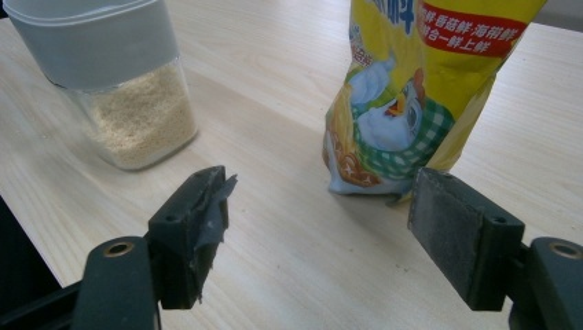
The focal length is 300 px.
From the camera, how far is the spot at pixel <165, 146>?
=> 0.216 m
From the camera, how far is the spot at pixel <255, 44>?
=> 0.369 m
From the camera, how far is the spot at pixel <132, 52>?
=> 0.165 m
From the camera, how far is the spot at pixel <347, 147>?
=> 0.173 m
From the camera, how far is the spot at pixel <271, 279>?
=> 0.158 m
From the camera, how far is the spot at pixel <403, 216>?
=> 0.184 m
